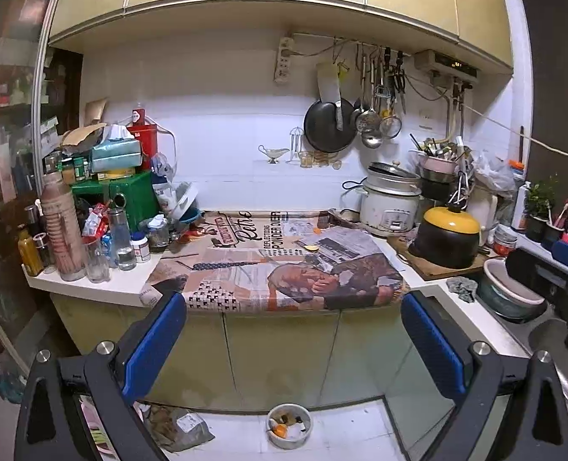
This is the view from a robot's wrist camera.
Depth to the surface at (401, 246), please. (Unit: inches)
35.2

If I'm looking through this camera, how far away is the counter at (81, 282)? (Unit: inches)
23.6

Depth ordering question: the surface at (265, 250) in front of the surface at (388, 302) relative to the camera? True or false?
False

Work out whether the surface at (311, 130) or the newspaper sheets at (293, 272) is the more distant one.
surface at (311, 130)

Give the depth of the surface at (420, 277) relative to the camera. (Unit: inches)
28.8

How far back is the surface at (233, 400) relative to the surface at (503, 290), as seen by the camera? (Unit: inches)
13.4

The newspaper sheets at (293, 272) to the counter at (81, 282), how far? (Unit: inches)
26.2

